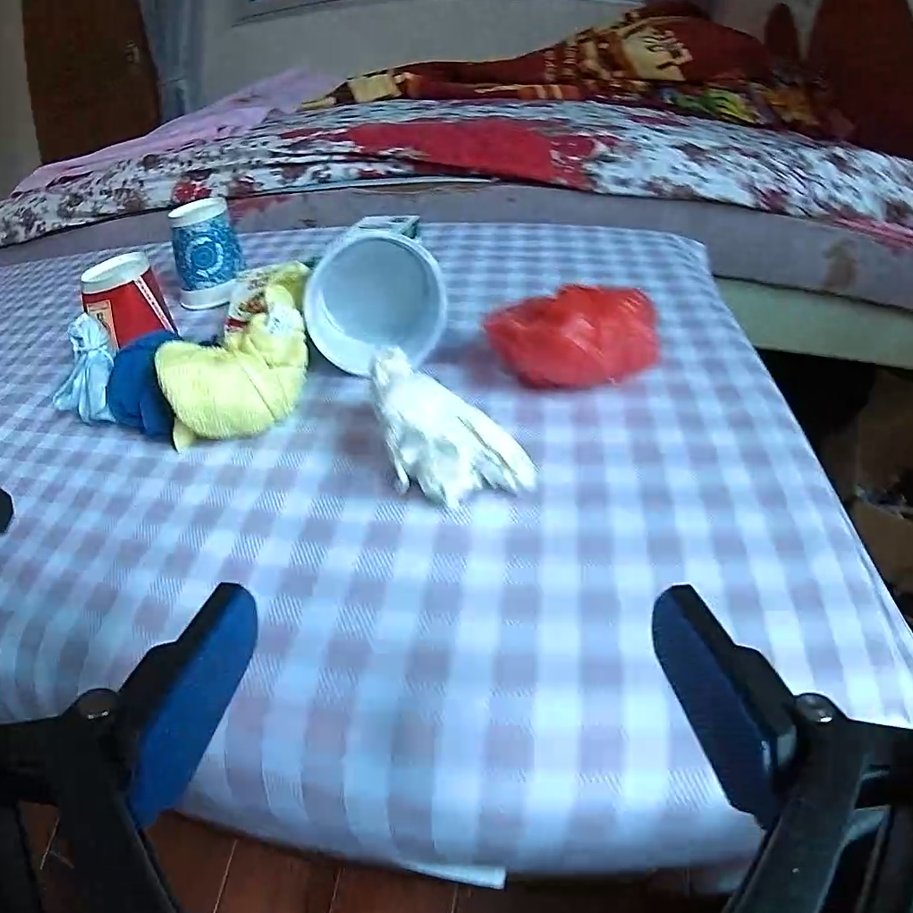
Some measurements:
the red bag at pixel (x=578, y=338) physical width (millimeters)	55
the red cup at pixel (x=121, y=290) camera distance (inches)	12.0
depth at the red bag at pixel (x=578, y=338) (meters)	0.265
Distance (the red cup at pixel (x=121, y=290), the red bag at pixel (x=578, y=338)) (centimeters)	28.8
